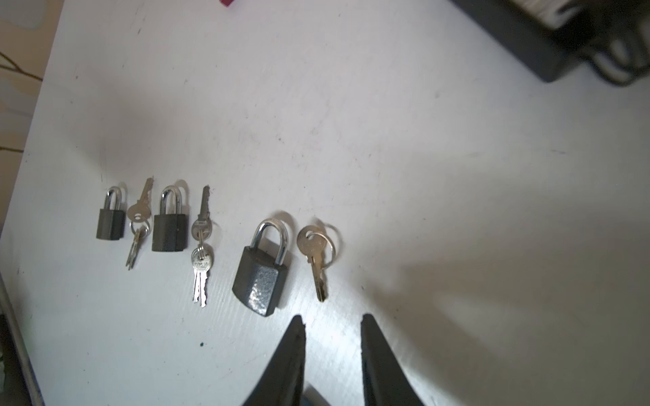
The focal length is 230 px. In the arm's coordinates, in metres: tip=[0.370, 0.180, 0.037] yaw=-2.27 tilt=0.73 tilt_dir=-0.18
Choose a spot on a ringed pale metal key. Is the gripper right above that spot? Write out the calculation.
Ringed pale metal key: at (316, 258)
Spot straight below the gripper: (330, 327)
Gap right in the picture ~ -0.022 m
Gap up in the picture ~ 0.023 m
Picture right, in the arm's axes = (cos(yaw), sin(yaw)) = (cos(-2.27), sin(-2.27)) = (-0.644, -0.765)
Picture up, in the arm's axes = (-sin(yaw), cos(yaw)) = (0.765, -0.644)
Move = gap right * picture right + gap up * picture up = -0.022 * (-0.644, -0.765) + 0.023 * (0.765, -0.644) = (0.032, 0.002) m
Target = tip + move = (0.370, 0.180) + (0.032, 0.002) = (0.402, 0.182) m
Length of the move = sqrt(0.032**2 + 0.002**2) = 0.032 m
Lined up (within 0.02 m)? 0.032 >= 0.02, so no
